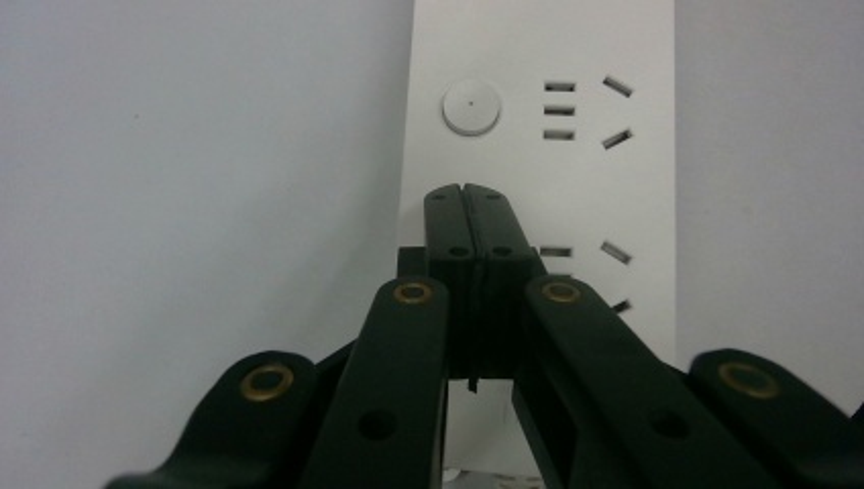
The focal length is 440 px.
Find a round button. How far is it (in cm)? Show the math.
Position in the image: (471, 100)
Endpoints: (443, 107), (500, 107)
Size in the image = 500 − 443 = 57 px
True size ≈ 1.5 cm
Depth = focal length × true size / size in the image = 440 × 1.5 / 57 = 11.6 cm
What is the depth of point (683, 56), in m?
0.143
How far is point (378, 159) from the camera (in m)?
0.146
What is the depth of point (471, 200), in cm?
9.7
